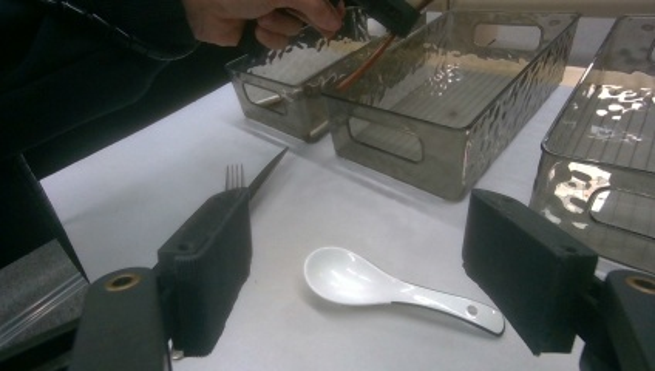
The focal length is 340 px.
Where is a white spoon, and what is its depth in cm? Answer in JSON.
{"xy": [345, 279], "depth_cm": 24.9}
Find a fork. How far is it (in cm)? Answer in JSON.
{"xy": [235, 178], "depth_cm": 38.5}
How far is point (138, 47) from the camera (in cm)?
25.5
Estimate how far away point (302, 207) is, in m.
0.33
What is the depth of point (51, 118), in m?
0.27
